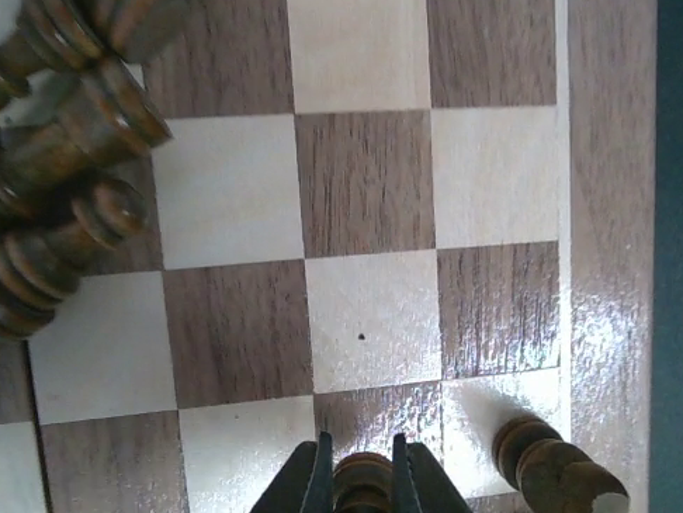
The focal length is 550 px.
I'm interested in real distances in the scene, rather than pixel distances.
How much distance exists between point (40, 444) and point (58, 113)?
2.72 inches

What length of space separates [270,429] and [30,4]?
93 millimetres

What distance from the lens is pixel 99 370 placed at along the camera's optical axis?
117mm

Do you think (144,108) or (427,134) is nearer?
(144,108)

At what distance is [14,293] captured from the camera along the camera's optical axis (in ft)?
0.33

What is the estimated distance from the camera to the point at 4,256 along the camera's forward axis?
0.326 feet

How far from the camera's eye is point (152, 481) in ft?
0.39

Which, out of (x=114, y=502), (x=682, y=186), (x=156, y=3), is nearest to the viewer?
(x=156, y=3)

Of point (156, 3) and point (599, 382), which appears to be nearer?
point (156, 3)

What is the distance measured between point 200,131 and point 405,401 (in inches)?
2.92

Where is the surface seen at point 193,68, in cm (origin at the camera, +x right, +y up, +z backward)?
(-3.0, 3.8, -11.4)

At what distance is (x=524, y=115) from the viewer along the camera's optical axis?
0.12 metres

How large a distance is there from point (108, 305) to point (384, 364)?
0.06 metres

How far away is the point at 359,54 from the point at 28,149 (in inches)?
2.61

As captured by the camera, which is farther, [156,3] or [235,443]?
[235,443]

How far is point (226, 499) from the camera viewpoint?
0.12 meters

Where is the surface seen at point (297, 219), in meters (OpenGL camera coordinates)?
(-0.009, 0.008, -0.119)

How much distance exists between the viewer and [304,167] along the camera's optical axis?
0.12m

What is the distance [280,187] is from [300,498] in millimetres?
67

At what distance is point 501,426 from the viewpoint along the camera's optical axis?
129mm

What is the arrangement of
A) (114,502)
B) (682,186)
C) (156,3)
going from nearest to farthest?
(156,3) → (114,502) → (682,186)

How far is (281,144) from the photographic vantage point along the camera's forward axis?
0.386ft

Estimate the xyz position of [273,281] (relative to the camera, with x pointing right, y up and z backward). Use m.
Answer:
(-0.015, -0.006, -0.120)
